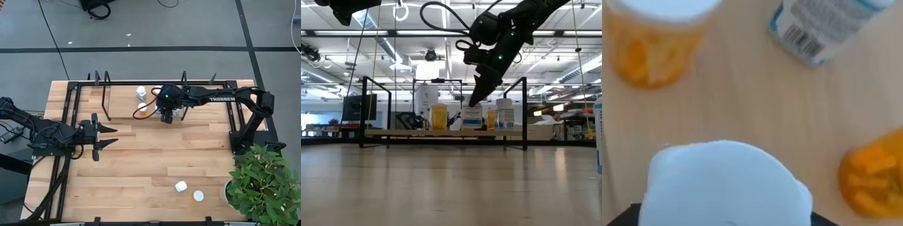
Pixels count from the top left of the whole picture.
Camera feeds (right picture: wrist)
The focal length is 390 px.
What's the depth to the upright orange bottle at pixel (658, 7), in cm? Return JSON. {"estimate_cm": 12.3}
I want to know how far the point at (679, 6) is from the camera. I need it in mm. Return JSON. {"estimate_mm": 126}
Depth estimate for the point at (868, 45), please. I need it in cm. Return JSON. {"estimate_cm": 23.4}
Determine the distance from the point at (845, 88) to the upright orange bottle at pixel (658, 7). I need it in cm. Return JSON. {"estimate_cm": 12.7}
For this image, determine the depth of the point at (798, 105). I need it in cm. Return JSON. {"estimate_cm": 20.7}
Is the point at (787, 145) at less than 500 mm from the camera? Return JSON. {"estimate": true}
